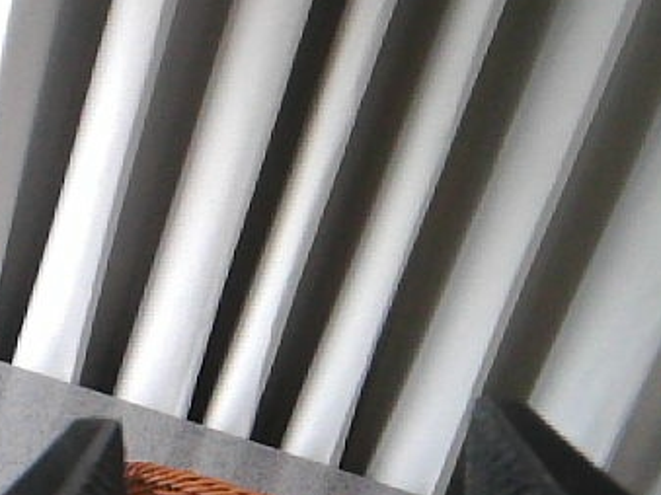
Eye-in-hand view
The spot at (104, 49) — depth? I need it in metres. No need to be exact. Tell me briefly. The distance from the camera to the spot at (104, 49) is 0.72 m.
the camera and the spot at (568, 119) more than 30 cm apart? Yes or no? Yes.
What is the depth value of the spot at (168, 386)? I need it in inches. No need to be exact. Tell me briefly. The distance from the camera to the spot at (168, 386) is 31 in.
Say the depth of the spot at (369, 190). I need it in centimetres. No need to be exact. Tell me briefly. From where the picture was taken, the spot at (369, 190) is about 74 cm away.
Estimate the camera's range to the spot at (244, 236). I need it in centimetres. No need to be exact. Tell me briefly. Along the camera's viewing axis, the spot at (244, 236) is 75 cm out.
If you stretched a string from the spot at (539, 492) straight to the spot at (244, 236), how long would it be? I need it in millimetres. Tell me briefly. The real-world distance between the spot at (539, 492) and the spot at (244, 236) is approximately 665 mm.
